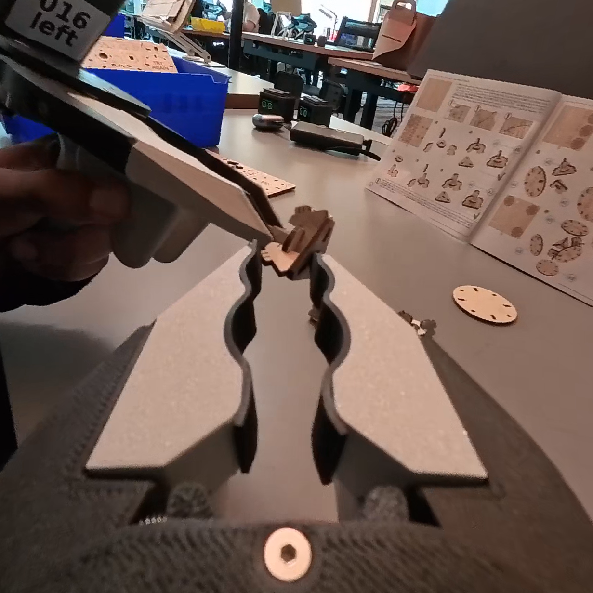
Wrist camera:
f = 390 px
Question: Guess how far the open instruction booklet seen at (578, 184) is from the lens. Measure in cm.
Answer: 37.7 cm.

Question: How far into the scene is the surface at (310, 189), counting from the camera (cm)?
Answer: 52.2 cm.

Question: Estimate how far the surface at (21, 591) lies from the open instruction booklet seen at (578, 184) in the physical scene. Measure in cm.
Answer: 47.2 cm.

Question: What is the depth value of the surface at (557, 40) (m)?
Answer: 0.412 m.

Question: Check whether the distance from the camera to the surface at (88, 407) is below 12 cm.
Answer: Yes.

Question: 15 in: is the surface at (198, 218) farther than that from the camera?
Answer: No.

